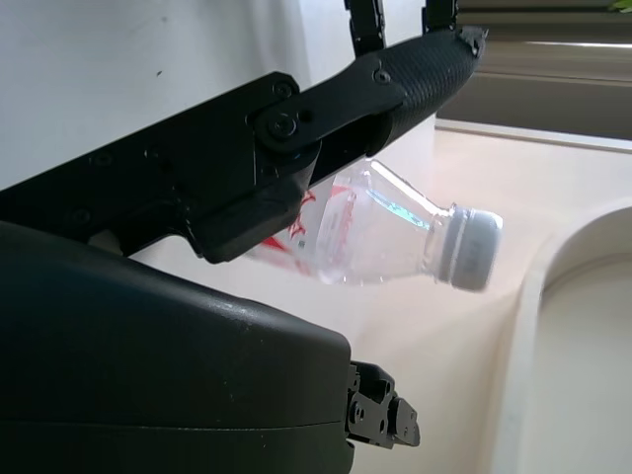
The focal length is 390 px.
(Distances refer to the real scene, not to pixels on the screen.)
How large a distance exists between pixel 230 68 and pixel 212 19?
30 millimetres

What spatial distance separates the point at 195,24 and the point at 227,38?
27mm

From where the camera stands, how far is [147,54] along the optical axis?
185 mm

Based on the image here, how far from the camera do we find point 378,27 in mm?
292

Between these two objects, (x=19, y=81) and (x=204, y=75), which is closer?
(x=19, y=81)

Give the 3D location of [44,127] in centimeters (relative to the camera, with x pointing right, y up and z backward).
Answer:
(-11.1, 4.4, -15.3)

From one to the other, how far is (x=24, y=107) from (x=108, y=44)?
0.149 ft

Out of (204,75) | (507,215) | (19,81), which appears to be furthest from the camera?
(507,215)

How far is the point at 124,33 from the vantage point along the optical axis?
6.78 inches

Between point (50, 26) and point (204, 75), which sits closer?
point (50, 26)

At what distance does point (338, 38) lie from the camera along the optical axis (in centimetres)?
35.6

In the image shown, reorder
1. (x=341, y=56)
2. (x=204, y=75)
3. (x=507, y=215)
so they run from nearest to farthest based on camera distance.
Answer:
(x=204, y=75) → (x=341, y=56) → (x=507, y=215)

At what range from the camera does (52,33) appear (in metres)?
0.147

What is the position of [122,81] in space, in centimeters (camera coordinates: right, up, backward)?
(-9.3, 7.2, -17.8)

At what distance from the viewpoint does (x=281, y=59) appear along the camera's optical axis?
287 millimetres

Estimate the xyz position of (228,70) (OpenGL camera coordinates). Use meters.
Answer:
(-0.059, 0.103, -0.239)

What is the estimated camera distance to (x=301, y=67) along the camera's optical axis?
1.033ft

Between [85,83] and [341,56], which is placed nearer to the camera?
[85,83]

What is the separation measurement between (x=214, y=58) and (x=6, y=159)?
12.4 centimetres

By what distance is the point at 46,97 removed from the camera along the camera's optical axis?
0.151 metres

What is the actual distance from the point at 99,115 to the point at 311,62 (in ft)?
0.665

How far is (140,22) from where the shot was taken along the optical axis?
17.8 cm
